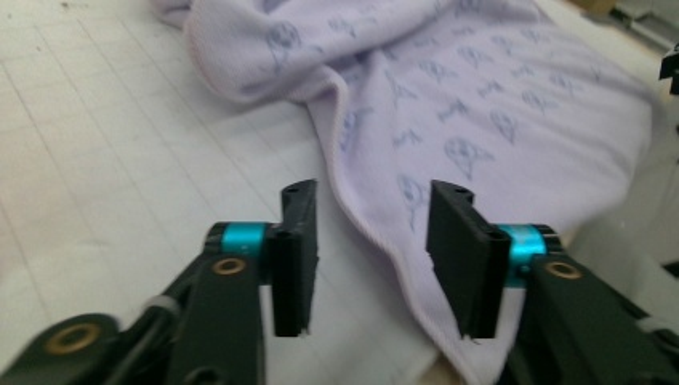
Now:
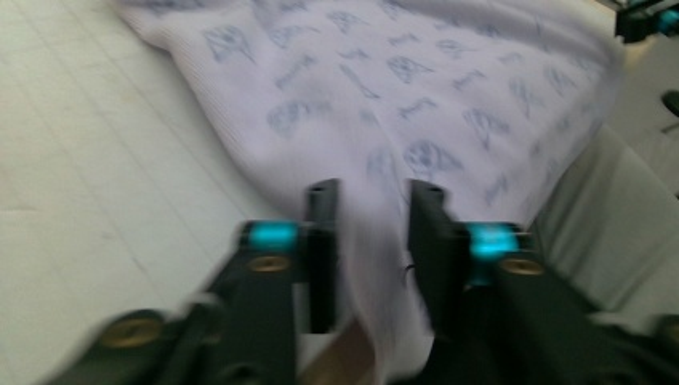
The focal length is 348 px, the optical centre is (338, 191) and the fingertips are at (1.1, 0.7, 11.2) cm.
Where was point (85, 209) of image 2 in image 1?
[156, 246]
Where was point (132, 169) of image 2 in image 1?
[198, 204]
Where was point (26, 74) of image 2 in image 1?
[95, 101]
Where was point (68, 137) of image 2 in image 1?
[136, 168]
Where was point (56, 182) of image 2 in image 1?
[127, 216]
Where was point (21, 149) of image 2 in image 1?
[93, 181]
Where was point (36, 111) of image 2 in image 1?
[105, 140]
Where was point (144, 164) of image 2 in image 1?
[210, 200]
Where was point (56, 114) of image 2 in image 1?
[125, 144]
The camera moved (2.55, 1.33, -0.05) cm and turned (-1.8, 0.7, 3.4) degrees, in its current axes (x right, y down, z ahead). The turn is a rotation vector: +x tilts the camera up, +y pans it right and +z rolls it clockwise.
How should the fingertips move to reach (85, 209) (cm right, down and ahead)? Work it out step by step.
Same point in image 1: (156, 246)
Lens distortion: small
With the camera's turn undone = (156, 246) rotated by (1.8, -0.7, -3.4) degrees = (155, 246)
Shift in x = 155 − 85 = 70 px
Pixels from centre = 155 − 338 = -183 px
Depth = (focal length × move right − pixels from centre × move ahead) / shift = (348 × 2.55 − (-183) × (-0.05)) / 70 = (887.4 − 9.15) / 70 = 878.25 / 70 = 12.5 cm
Right of the camera = (x − centre x) × depth / focal length = (85 − 338) × 12.5 / 348 = -9.1 cm
Down from the camera = (y − centre y) × depth / focal length = (209 − 191) × 12.5 / 348 = 0.6 cm
Offset = (right, down, depth) − fingertips = (-9.1, 0.6, 12.5) − (1.1, 0.7, 11.2) = (-10.2, -0.1, 1.3) cm
Would the fingertips close on that exact spot? no
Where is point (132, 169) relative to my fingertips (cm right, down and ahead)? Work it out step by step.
Same point in image 1: (198, 204)
Lens distortion: small
With the camera's turn undone = (198, 204) rotated by (1.8, -0.7, -3.4) degrees = (194, 202)
Shift in x = 194 − 132 = 62 px
Pixels from centre = 194 − 338 = -144 px
Depth = (focal length × move right − pixels from centre × move ahead) / shift = (348 × 2.55 − (-144) × (-0.05)) / 62 = (887.4 − 7.2) / 62 = 880.2 / 62 = 14.2 cm
Right of the camera = (x − centre x) × depth / focal length = (132 − 338) × 14.2 / 348 = -8.4 cm
Down from the camera = (y − centre y) × depth / focal length = (169 − 191) × 14.2 / 348 = -0.9 cm
Offset = (right, down, depth) − fingertips = (-8.4, -0.9, 14.2) − (1.1, 0.7, 11.2) = (-9.5, -1.6, 3.0) cm
Would the fingertips close on that exact spot? no
